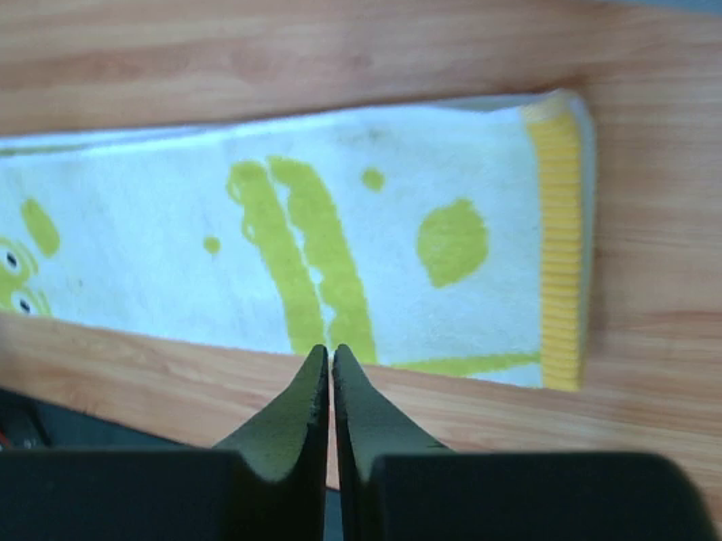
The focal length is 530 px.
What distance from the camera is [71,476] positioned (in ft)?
0.106

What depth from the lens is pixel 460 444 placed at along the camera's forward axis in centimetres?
27.7

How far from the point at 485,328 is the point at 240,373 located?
0.520 feet

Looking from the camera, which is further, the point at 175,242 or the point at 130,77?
the point at 175,242

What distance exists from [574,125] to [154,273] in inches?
9.14

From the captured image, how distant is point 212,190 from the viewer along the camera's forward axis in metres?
0.254

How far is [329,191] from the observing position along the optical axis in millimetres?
231

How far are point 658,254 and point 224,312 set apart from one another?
21.2cm

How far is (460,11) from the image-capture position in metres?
0.179

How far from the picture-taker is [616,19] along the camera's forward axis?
6.46 inches

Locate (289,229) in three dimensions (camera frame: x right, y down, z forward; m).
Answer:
(-0.034, -0.019, 0.249)

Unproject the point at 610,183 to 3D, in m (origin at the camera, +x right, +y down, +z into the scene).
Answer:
(0.087, -0.030, 0.188)

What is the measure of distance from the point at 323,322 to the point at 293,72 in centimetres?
12.1

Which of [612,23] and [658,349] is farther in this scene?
[658,349]

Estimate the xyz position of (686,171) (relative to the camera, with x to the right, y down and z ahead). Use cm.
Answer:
(10.7, -3.3, 17.7)

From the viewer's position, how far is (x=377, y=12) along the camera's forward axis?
18.8cm

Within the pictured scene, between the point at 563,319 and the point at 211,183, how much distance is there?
16.9 centimetres

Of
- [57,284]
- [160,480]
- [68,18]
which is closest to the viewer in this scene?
[160,480]

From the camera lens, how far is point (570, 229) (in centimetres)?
19.4

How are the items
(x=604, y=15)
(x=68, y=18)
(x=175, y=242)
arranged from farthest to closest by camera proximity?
(x=175, y=242) → (x=68, y=18) → (x=604, y=15)

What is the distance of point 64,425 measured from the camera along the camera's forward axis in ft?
1.459

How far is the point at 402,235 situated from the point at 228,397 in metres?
0.178

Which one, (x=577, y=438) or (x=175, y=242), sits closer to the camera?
(x=577, y=438)
